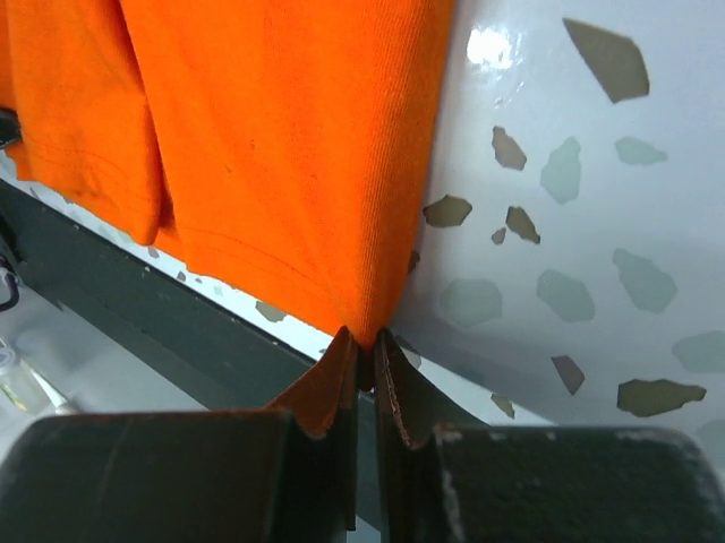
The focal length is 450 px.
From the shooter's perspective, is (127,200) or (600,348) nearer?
(600,348)

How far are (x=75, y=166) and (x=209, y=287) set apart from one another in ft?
0.245

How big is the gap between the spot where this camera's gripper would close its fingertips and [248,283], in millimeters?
48

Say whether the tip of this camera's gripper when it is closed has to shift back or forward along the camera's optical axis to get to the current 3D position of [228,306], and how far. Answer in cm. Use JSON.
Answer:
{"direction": "forward", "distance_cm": 6.1}

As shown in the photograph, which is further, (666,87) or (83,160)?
(83,160)

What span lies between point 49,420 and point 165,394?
34.5cm

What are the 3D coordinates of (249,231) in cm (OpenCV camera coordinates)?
(-4.0, -1.6, 14.8)

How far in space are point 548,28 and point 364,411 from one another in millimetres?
74

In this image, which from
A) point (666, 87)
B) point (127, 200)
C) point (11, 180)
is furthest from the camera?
point (11, 180)

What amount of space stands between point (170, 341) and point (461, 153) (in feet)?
0.778

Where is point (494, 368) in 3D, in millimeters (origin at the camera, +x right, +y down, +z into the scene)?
(37, 27, 133)

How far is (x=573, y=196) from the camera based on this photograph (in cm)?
9.2

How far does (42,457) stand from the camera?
0.032 meters

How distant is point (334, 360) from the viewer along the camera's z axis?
0.106 meters

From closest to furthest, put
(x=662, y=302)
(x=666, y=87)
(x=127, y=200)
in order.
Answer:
(x=666, y=87), (x=662, y=302), (x=127, y=200)

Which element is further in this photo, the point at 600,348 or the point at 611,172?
the point at 600,348

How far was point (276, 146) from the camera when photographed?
118 mm

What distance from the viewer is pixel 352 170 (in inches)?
4.05

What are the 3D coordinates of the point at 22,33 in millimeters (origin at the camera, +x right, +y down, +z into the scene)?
(-128, -90, 162)

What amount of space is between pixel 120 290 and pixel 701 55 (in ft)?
0.976

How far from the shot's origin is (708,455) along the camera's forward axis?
108 millimetres

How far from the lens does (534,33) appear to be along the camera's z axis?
7.9 cm

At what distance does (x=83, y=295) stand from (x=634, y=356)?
14.06 inches

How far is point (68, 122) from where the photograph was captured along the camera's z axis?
17.5 centimetres

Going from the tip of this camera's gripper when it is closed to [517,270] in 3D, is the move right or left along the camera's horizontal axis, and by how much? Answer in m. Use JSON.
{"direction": "right", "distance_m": 0.037}

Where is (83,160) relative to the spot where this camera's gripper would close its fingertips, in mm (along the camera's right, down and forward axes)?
(-117, -67, 32)

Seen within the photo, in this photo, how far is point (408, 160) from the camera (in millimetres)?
101
